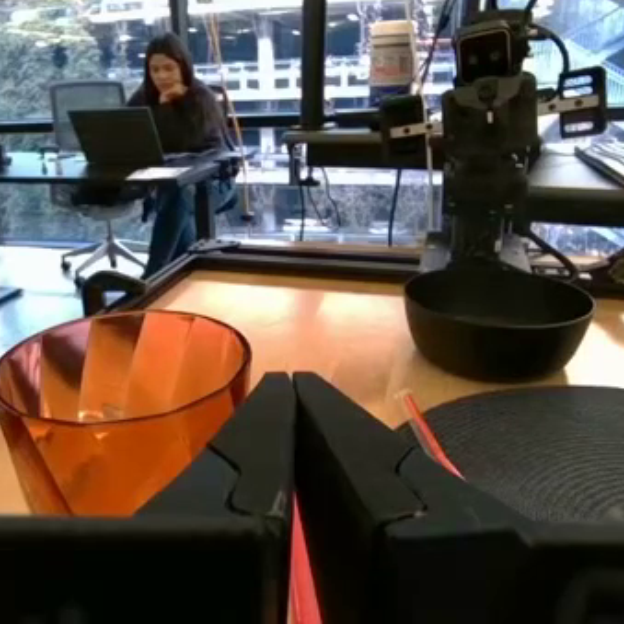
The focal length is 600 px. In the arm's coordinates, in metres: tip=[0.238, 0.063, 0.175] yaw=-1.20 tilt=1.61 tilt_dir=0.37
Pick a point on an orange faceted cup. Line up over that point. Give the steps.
Orange faceted cup: pixel (122, 404)
Spot straight below the gripper: below the picture
Gap right in the picture ≈ -0.045 m
Gap up in the picture ≈ 0.077 m
Picture right, in the arm's axes = (cos(yaw), sin(yaw)) = (cos(-1.20), sin(-1.20)) = (0.362, -0.932)
Picture up, in the arm's axes = (-sin(yaw), cos(yaw)) = (0.932, 0.362)
Move = gap right × picture right + gap up × picture up = -0.045 × (0.362, -0.932) + 0.077 × (0.932, 0.362) = (0.055, 0.070) m
Target = tip + move = (0.238, 0.063) + (0.055, 0.070) = (0.293, 0.133) m
Distance to move = √(0.055² + 0.070²) = 0.089 m
Already lined up (within 0.02 m)? 0.089 ≥ 0.02, so no
